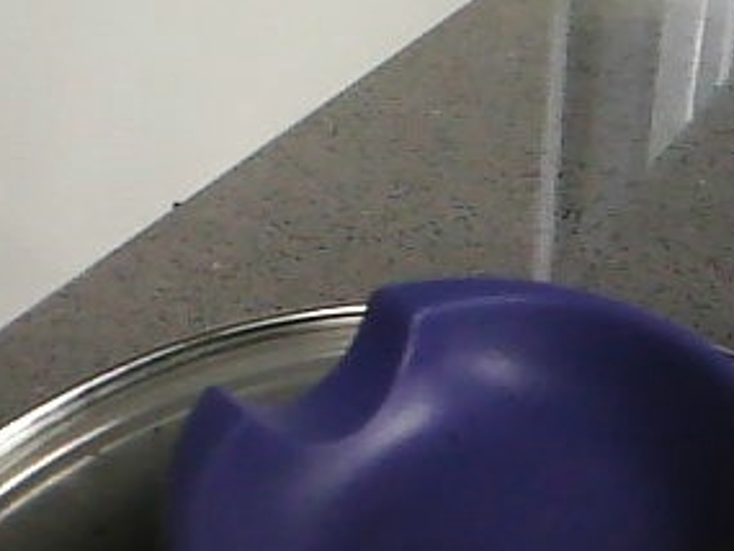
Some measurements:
3D distance between point <547, 302> and point <307, 274>:
13 inches.
3D distance between point <96, 57> and point <516, 397>:
13 inches.
3D distance between point <256, 117> and point <382, 317>:
16 inches.
point <307, 274> camera range:
18 inches.
point <256, 117> range from camera:
21 inches.
farther item, point <382, 317> vs point <96, 57>:
Point <96, 57>.
point <547, 302> observed depth:
6 inches.
camera range to point <516, 397>:
5 inches.
